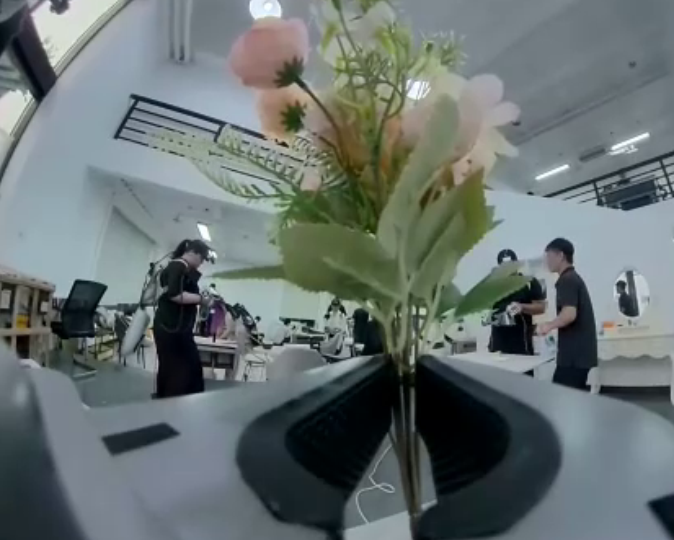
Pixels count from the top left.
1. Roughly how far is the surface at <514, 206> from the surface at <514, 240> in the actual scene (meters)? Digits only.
0.56
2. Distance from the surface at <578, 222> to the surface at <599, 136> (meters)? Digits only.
4.19
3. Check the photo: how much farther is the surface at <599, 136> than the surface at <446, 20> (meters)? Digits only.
0.63
